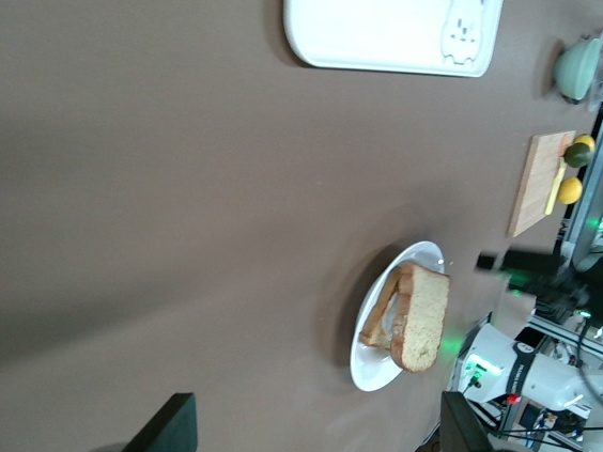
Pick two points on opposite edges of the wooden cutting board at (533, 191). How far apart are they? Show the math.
Real size ≈ 24.7 cm
Edges: (519, 233), (554, 133)
Size in the image = √((554 - 519)² + (233 - 133)²) = 106 px
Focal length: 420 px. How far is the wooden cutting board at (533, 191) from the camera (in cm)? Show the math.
Distance = focal length × real size / size in the image = 420 × 24.7 / 106 = 97.9 cm
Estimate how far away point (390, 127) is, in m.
0.47
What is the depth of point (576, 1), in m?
0.83
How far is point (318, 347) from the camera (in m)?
0.49
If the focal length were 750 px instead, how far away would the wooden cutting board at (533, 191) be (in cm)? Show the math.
Distance = focal length × real size / size in the image = 750 × 24.7 / 106 = 174.8 cm
